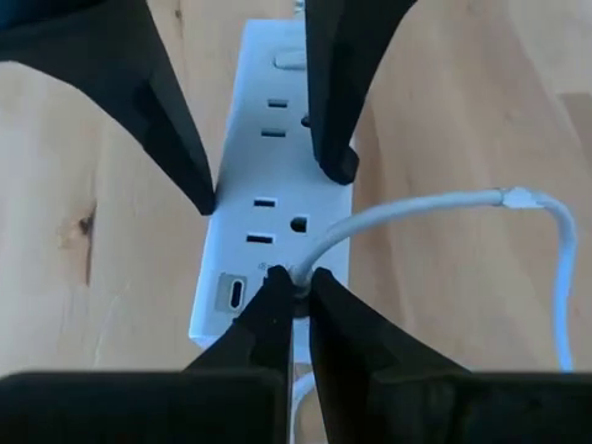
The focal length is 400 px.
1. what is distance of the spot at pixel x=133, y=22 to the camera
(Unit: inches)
3.3
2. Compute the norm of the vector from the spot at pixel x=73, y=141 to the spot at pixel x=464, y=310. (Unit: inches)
7.3
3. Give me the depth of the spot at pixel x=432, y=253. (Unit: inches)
6.5
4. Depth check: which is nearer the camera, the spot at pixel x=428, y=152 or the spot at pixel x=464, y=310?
spot at pixel x=464, y=310
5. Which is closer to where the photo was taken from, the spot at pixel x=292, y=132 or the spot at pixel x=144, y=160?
spot at pixel x=292, y=132
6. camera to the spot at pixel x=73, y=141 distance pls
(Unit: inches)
7.1
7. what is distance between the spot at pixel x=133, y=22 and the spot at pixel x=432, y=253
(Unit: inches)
5.2
